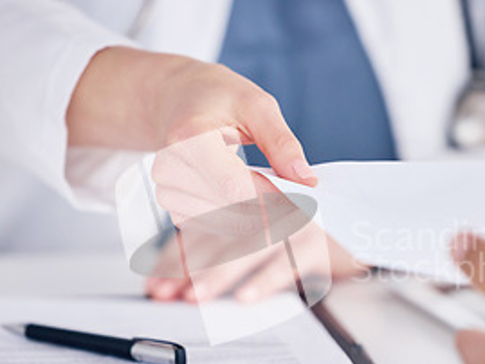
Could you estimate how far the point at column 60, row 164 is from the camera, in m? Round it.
Approximately 0.79 meters.
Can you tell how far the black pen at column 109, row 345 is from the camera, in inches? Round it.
Approximately 27 inches.
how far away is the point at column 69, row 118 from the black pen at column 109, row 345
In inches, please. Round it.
Approximately 6 inches.
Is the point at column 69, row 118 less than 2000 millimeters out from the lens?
Yes.
